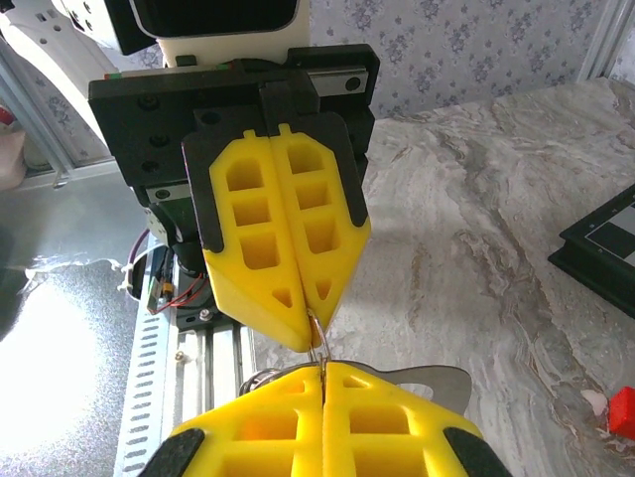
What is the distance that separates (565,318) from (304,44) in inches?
15.24

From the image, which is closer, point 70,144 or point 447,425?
point 447,425

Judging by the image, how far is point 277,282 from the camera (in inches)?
4.30

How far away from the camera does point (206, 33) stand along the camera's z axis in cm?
12.3

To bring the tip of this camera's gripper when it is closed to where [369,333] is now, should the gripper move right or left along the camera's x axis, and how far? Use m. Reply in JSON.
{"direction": "right", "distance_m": 0.051}

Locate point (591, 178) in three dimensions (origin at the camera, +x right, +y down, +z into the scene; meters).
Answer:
(0.379, -0.084, 0.532)

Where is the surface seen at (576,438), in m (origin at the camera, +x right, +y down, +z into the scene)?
(0.212, 0.164, 0.315)

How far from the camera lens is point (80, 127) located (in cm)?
65.9

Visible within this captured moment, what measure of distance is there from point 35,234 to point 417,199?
557 mm

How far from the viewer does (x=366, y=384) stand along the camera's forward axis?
8.0 centimetres

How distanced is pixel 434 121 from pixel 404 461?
68.4 centimetres

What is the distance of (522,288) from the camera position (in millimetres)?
420

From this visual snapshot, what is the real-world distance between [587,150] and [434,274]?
0.347 metres

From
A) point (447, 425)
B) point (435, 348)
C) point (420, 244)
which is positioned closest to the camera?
point (447, 425)

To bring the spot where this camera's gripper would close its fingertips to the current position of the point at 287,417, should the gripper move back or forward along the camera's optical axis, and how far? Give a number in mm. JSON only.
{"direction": "back", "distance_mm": 21}

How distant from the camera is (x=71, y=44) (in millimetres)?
357

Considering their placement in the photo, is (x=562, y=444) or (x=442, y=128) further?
(x=442, y=128)

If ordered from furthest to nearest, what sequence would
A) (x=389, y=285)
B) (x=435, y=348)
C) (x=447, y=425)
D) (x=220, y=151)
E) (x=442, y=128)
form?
(x=442, y=128)
(x=389, y=285)
(x=435, y=348)
(x=220, y=151)
(x=447, y=425)

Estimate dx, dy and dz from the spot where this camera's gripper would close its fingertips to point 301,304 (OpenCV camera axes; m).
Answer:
(-0.006, -0.017, 0.016)

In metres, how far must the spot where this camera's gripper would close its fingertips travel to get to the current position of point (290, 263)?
0.035

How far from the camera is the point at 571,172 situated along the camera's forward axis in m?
0.545

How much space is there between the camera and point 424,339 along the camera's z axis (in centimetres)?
39.1

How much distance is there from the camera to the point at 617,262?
1.254 ft

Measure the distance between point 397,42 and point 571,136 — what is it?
1.056 ft

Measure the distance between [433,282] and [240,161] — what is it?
362mm

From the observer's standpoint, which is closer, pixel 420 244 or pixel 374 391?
pixel 374 391

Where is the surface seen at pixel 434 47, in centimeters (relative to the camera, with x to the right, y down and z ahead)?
(20.4, -33.9, 68.1)
